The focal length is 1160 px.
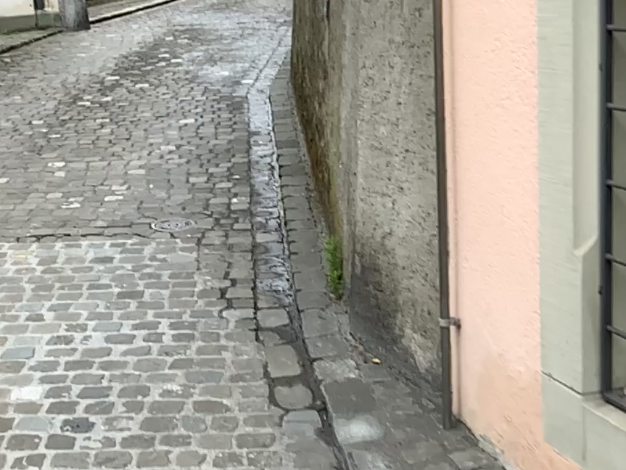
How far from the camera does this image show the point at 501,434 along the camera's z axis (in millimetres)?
2850

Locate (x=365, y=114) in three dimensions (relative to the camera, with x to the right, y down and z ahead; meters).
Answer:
(0.17, -0.39, 3.78)

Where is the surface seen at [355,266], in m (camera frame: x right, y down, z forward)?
(0.15, 0.11, 4.19)

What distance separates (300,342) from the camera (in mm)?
3684

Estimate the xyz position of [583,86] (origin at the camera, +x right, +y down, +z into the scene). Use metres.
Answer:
(0.51, -0.28, 2.31)

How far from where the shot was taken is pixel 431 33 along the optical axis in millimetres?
3221

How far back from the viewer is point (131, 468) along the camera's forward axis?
9.60ft

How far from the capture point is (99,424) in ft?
10.4

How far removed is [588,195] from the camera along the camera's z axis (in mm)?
2351

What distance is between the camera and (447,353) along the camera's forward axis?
315cm

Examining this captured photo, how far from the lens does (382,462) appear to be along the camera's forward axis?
2905 millimetres

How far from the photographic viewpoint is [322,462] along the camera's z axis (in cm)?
295
